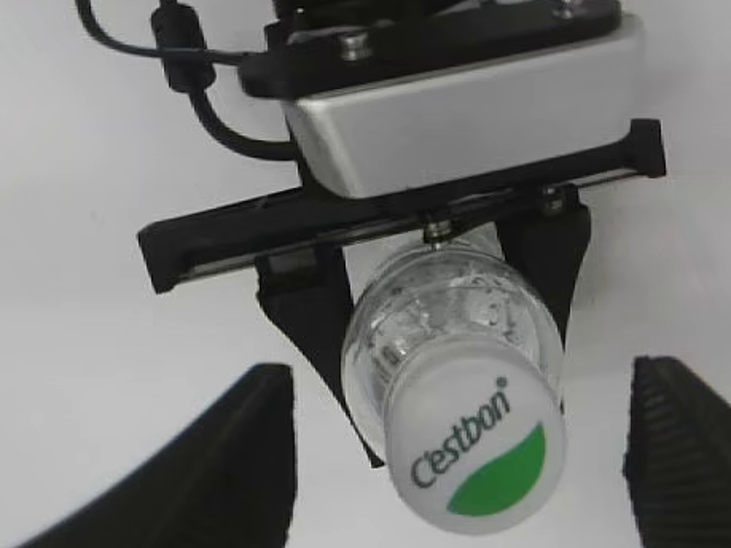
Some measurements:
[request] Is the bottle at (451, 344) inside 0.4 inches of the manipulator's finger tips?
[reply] No
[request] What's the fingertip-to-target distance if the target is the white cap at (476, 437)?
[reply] Around 14 millimetres, I'd say.
